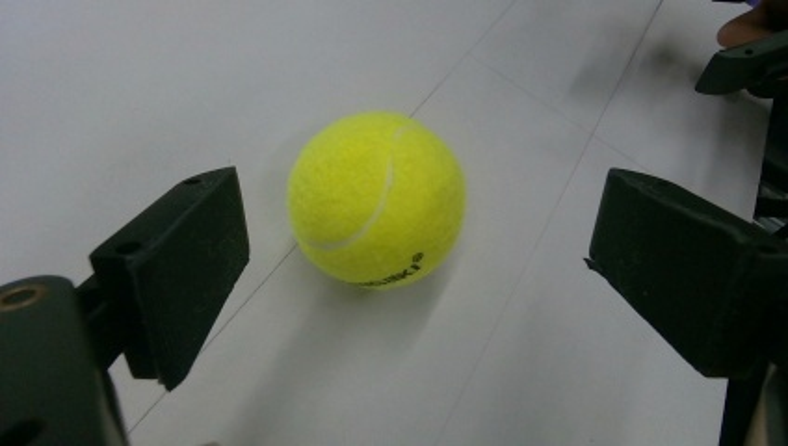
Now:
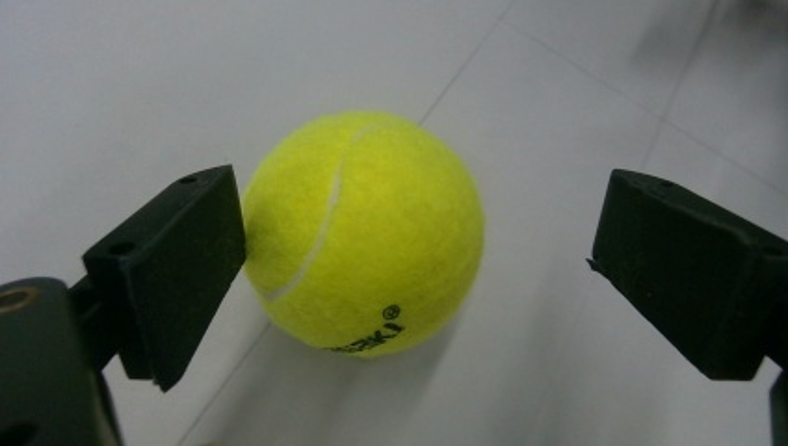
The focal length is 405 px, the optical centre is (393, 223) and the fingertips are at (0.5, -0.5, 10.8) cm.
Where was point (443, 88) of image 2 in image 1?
[420, 102]
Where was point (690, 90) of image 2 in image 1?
[614, 115]
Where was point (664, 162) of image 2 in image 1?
[591, 166]
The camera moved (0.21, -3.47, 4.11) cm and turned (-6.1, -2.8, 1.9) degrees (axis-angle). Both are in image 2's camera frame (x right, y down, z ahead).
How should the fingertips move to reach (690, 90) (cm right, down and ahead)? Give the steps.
In image 1: (614, 115)
Lens distortion: small
With the camera's turn undone = (614, 115) rotated by (6.1, 2.8, -1.9) degrees = (645, 55)
Shift in x = 645 - 690 = -45 px
Pixels from centre = 645 - 393 = 252 px
Depth = (focal length * move right - pixels from centre * move ahead) / shift = (405 * 0.21 - 252 * 4.11) / (-45) = (85.05 - 1035.72) / (-45) = -950.67 / (-45) = 21.1 cm
Right of the camera: about 15.6 cm
Down from the camera: about -7.1 cm
From the fingertips = (right, down, depth) - fingertips = (15.6, -7.1, 21.1) - (0.5, -0.5, 10.8) = (15.1, -6.6, 10.3) cm
If I closed now, would that point be between the fingertips? no
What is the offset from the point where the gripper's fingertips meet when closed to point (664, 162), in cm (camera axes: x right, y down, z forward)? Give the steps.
In image 1: (591, 166)
Lens distortion: small
With the camera's turn undone = (591, 166) rotated by (6.1, 2.8, -1.9) degrees = (618, 112)
Shift in y = 112 - 162 = -50 px
Pixels from centre = 112 - 223 = -111 px
Depth = (focal length * move down - pixels from centre * move ahead) / shift = (405 * (-3.47) - (-111) * 4.11) / (-50) = (-1405.35 - (-456.21)) / (-50) = -949.14 / (-50) = 19.0 cm
Right of the camera = (x - centre x) * depth / focal length = (664 - 393) * 19.0 / 405 = 12.7 cm
Down from the camera = (y - centre y) * depth / focal length = (162 - 223) * 19.0 / 405 = -2.9 cm
From the fingertips = (right, down, depth) - fingertips = (12.7, -2.9, 19.0) - (0.5, -0.5, 10.8) = (12.2, -2.4, 8.2) cm
If I closed now, would that point be between the fingertips? no
